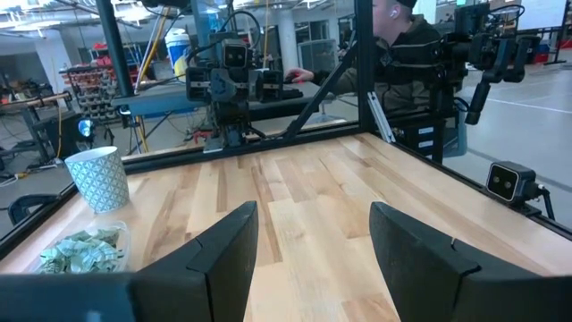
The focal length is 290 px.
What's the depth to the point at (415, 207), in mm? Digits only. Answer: 350
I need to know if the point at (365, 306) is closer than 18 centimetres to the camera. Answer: No
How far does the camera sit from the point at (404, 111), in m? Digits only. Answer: 0.79
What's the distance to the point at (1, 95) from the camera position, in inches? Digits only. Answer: 111
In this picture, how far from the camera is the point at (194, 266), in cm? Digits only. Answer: 6
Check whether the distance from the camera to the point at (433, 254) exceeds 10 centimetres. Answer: No
